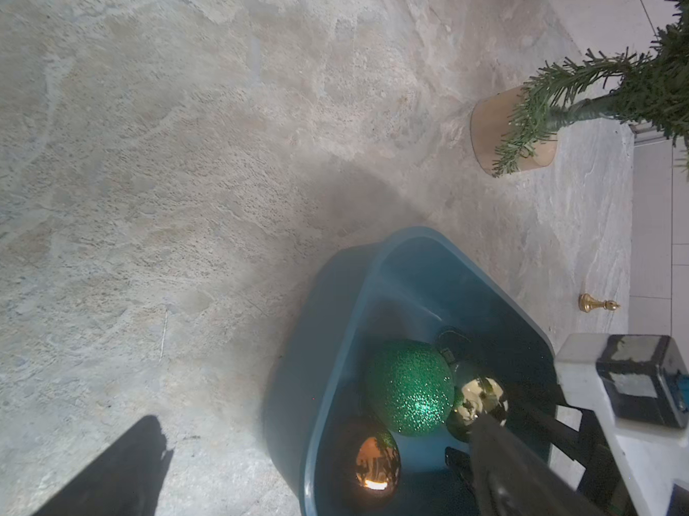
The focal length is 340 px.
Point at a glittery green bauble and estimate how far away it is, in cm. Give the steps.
Position in the image: (410, 390)
Endpoints: (377, 416), (442, 357)
Size in pixels = sqrt((442 - 377)^2 + (416 - 357)^2) = 88 px
True size: about 5.4 cm
Depth = focal length * true size / size in pixels = 340 * 5.4 / 88 = 20.9 cm
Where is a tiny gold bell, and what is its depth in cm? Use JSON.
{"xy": [588, 303], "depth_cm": 48.8}
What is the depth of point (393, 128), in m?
0.278
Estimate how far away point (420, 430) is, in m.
0.209
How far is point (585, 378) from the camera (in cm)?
20.2
